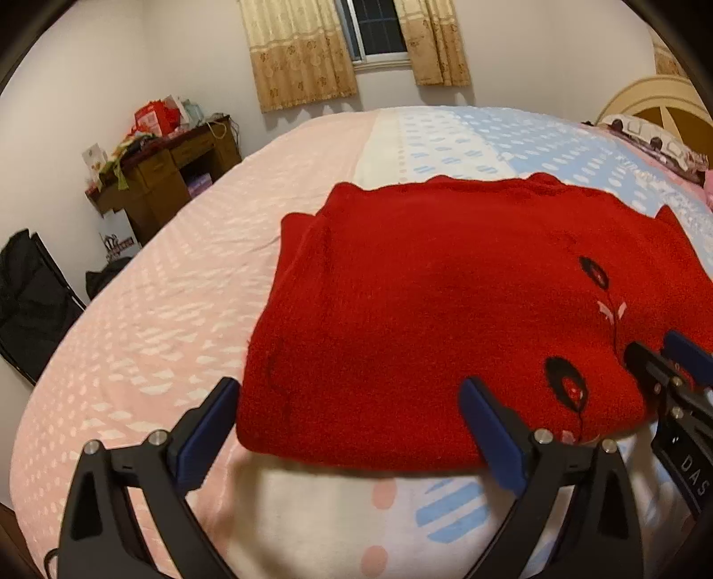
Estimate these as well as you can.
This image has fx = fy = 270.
Q1. At what distance from the camera does the point at column 454, row 96 appear?
A: 235.5 centimeters
B: 147.0 centimeters
A1. B

Q2. How far apart, point to point, are the point at column 234, row 137 and the point at column 454, row 96?
A: 115.7 centimeters
B: 73.9 centimeters
C: 47.2 centimeters
D: 181.1 centimeters
A2. D

Q3. So how far away from us is the point at column 293, row 271 in this picture?
A: 3.9 centimeters
B: 2.1 centimeters
C: 7.4 centimeters
D: 13.9 centimeters
A3. D

Q4. Estimate the distance that separates the point at column 340, row 363 and the point at column 151, row 237.
A: 89.8 centimeters
B: 174.7 centimeters
A4. B

Q5. Estimate how far from the lens the point at column 285, row 378 is.
A: 10.2 centimeters
B: 6.6 centimeters
A5. A

Q6. Based on this photo, what's the distance between the point at column 203, row 328 and the point at column 293, row 271?
A: 1.8 centimeters
B: 8.5 centimeters
C: 3.9 centimeters
A6. B

